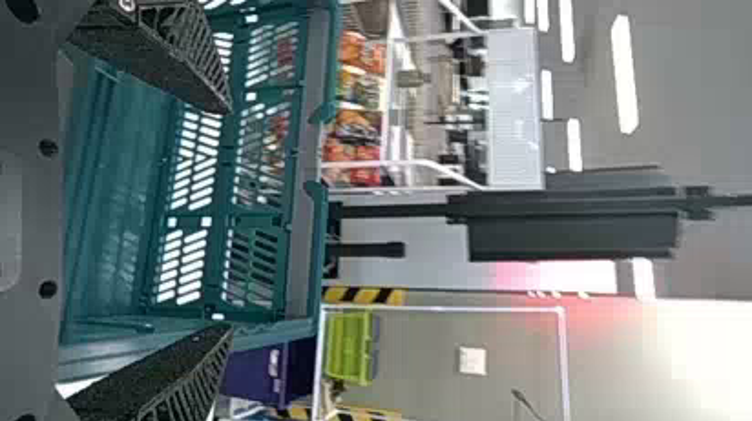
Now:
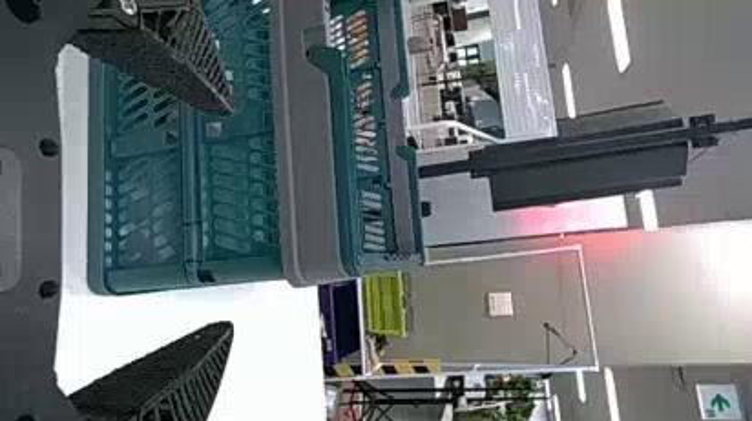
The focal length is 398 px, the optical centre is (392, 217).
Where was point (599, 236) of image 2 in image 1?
[583, 300]
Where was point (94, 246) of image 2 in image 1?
out of view
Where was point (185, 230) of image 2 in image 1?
out of view
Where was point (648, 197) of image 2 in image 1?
[645, 264]
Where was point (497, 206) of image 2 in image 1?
[473, 256]
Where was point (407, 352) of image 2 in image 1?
[367, 401]
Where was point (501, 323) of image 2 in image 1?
[471, 382]
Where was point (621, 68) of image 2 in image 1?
[626, 129]
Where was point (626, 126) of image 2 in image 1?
[617, 188]
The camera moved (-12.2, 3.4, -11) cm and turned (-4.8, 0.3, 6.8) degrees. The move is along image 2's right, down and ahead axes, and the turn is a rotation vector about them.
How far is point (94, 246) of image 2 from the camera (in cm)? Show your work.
Same point in image 1: out of view, so can't triangulate
Estimated depth ~ 34.4 cm
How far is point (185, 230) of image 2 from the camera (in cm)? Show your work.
Same point in image 1: out of view, so can't triangulate
Estimated depth ~ 32.6 cm
